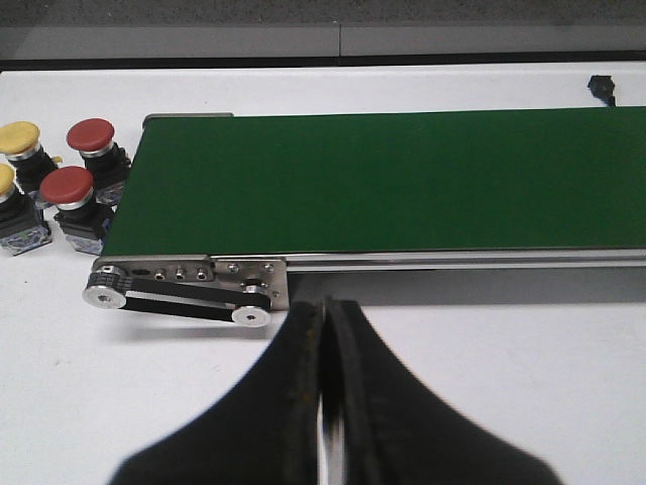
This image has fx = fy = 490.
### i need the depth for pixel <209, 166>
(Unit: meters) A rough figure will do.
About 0.40 meters

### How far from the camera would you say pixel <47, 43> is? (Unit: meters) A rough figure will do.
About 0.60 meters

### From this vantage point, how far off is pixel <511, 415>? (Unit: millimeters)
About 339 millimeters

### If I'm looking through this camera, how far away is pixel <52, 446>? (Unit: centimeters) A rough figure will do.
About 33 centimeters

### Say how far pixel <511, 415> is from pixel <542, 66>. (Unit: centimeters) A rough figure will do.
About 43 centimeters

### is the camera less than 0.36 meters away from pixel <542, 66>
No

